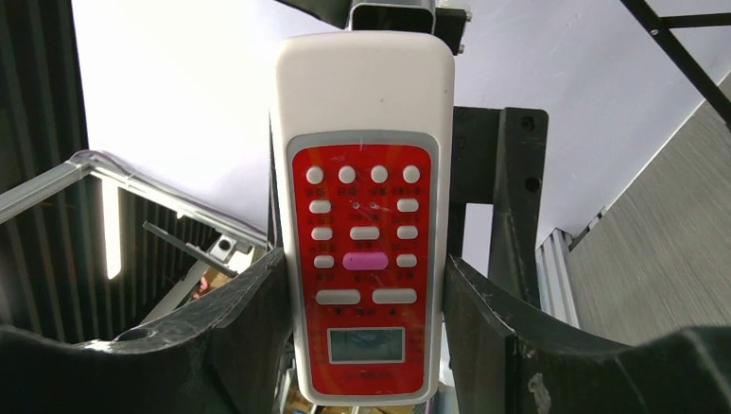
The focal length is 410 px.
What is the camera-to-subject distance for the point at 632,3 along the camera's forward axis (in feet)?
1.10

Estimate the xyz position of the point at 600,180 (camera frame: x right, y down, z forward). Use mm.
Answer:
(378, -43, 643)

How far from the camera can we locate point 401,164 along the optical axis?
12.1 centimetres

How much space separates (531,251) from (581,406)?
0.383ft

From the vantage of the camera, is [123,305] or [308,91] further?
[123,305]

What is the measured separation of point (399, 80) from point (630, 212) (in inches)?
21.22

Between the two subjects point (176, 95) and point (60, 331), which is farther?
point (60, 331)

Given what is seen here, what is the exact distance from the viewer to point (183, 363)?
0.203ft

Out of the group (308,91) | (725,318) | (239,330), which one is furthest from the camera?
(725,318)

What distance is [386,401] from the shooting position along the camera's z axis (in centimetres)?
14.9

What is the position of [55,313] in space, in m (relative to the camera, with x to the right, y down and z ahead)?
(-2.171, 0.745, 2.880)

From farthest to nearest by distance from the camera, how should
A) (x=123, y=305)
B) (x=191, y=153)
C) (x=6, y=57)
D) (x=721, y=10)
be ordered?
(x=123, y=305) > (x=6, y=57) > (x=191, y=153) > (x=721, y=10)

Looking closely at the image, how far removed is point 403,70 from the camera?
0.370ft

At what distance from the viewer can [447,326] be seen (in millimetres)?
129

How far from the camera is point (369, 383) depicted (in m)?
0.15

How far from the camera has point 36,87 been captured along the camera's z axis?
6.823 ft

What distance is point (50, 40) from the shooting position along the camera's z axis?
200.1cm

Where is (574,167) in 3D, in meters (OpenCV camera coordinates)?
(0.334, -0.063, 0.642)

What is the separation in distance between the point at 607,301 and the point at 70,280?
11.172 ft

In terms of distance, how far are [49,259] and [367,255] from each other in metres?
3.28

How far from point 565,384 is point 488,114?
179mm

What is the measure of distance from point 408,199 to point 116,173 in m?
0.94

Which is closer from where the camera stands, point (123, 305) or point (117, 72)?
point (117, 72)
